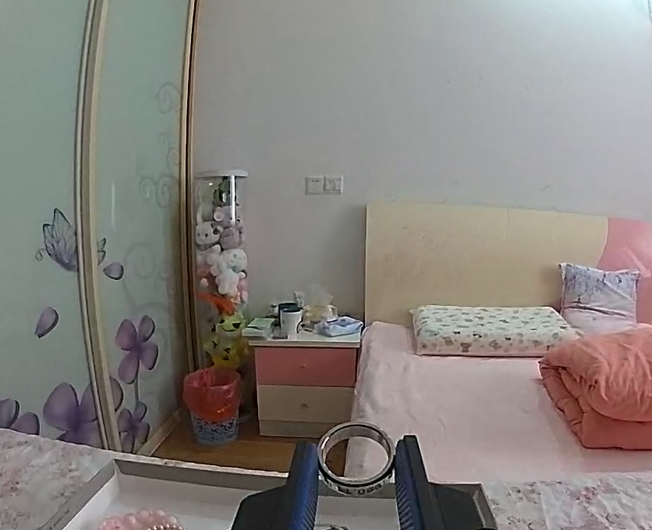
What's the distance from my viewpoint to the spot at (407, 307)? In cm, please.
218.5 cm
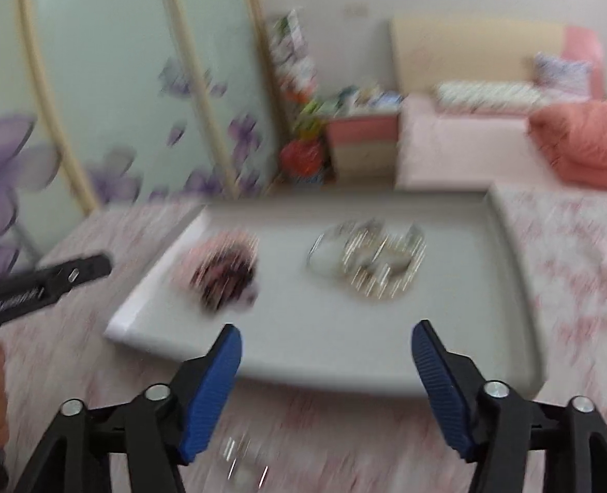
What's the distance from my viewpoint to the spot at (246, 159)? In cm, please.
184.2 cm
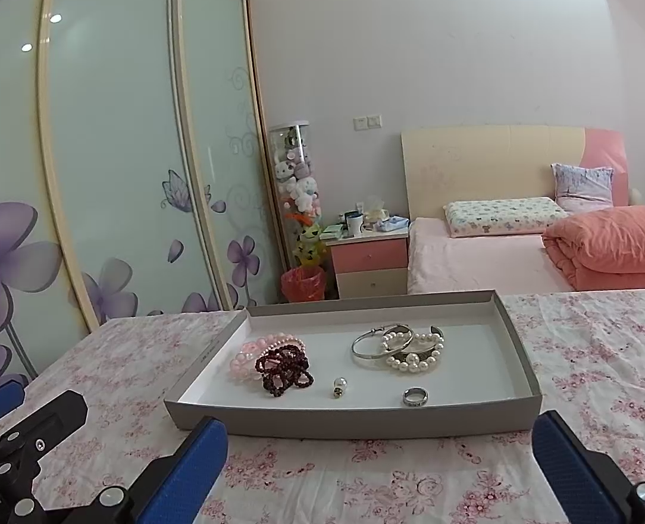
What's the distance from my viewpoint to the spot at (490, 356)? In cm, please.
32.8 cm
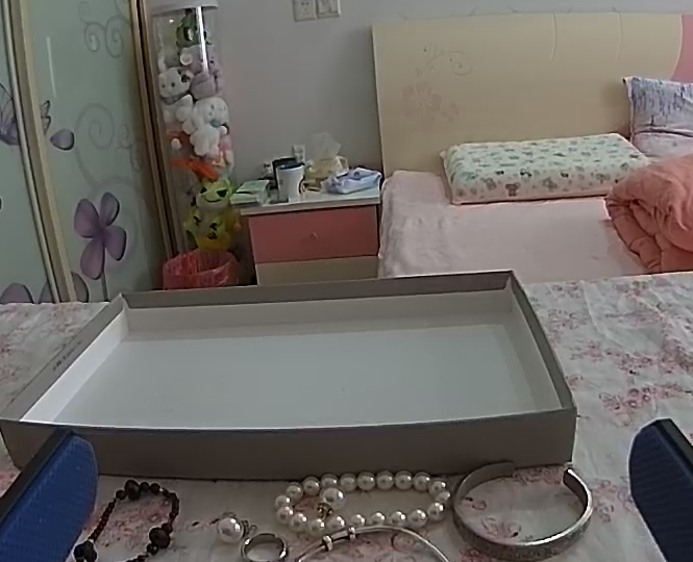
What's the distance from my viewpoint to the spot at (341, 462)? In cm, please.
32.0 cm
